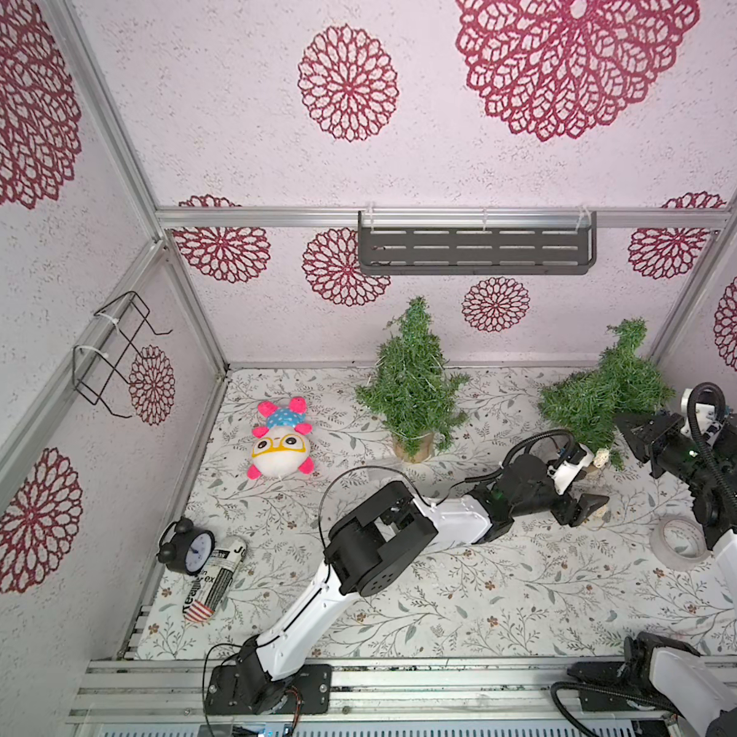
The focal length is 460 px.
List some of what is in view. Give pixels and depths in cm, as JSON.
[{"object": "black alarm clock", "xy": [175, 538], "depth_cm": 84.4}]
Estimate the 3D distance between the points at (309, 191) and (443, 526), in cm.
71.7
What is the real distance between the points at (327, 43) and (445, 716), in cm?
109.9
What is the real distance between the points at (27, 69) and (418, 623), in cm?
105.0
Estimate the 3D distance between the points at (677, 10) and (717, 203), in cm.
37.8
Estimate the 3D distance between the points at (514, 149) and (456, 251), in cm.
21.1
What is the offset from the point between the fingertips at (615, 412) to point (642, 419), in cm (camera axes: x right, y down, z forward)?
2.8, 1.0, -3.3
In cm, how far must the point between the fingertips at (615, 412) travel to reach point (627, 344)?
12.1
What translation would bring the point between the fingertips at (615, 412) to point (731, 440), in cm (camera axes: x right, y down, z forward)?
6.9, 3.3, -17.9
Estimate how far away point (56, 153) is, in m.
0.70
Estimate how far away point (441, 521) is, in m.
0.62
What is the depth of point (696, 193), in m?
0.93
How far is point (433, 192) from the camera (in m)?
0.93
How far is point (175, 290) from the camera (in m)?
1.05
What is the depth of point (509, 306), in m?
1.15
